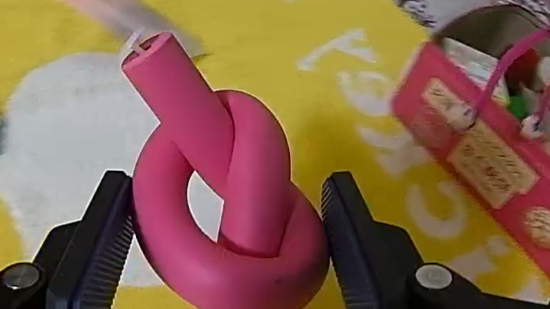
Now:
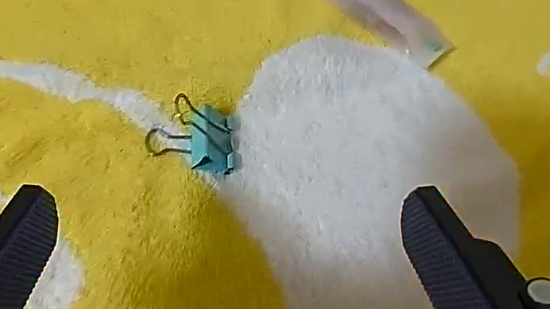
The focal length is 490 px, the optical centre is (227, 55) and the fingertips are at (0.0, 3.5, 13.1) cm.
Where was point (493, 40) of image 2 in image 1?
[258, 45]
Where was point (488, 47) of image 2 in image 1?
[250, 50]
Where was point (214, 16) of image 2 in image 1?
[3, 44]
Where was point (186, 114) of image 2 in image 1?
out of view
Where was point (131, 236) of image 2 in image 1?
out of view
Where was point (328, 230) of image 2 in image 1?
[69, 198]
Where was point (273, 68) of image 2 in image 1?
[34, 79]
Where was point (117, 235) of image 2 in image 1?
out of view
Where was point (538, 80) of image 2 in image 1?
[298, 74]
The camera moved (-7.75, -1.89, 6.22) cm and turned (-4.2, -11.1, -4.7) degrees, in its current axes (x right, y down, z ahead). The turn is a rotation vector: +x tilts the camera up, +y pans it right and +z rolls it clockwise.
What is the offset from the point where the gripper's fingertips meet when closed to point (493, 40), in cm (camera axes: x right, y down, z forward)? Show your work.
Match in image 1: (258, 45)
Lens distortion: too large to triangulate
Depth by eye: about 27.0 cm
Right of the camera: about 16.4 cm
Down from the camera: about -0.9 cm
Offset = (right, down, depth) - fingertips = (16.4, -0.9, 27.0) - (0.0, 3.5, 13.1) = (16.4, -4.4, 13.9) cm
Between the fingers? no
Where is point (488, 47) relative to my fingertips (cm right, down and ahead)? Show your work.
Match in image 1: (250, 50)
Lens distortion: too large to triangulate
Depth by eye: about 26.6 cm
Right of the camera: about 15.7 cm
Down from the camera: about -0.5 cm
Offset = (right, down, depth) - fingertips = (15.7, -0.5, 26.6) - (0.0, 3.5, 13.1) = (15.7, -4.0, 13.5) cm
Between the fingers? no
